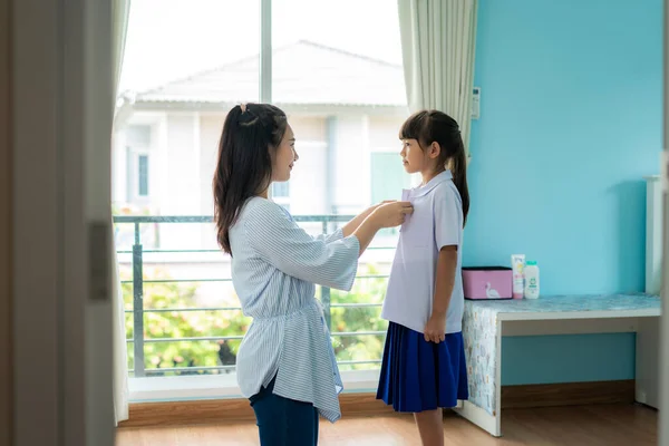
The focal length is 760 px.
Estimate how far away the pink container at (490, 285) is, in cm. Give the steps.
Endpoints: (462, 282), (512, 282)
Physical span ≈ 23.0 cm
Span in pixels = 512 - 462 = 50 px
Depth = focal length * physical span / span in pixels = 760 * 23.0 / 50 = 349.6 cm
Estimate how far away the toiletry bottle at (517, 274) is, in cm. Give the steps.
Endpoints: (518, 254), (518, 299)
Physical span ≈ 21.1 cm
Span in pixels = 299 - 254 = 45 px
Depth = focal length * physical span / span in pixels = 760 * 21.1 / 45 = 356.4 cm
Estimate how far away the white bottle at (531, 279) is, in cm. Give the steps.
Endpoints: (531, 260), (531, 299)
Physical span ≈ 18.1 cm
Span in pixels = 299 - 260 = 39 px
Depth = focal length * physical span / span in pixels = 760 * 18.1 / 39 = 352.7 cm
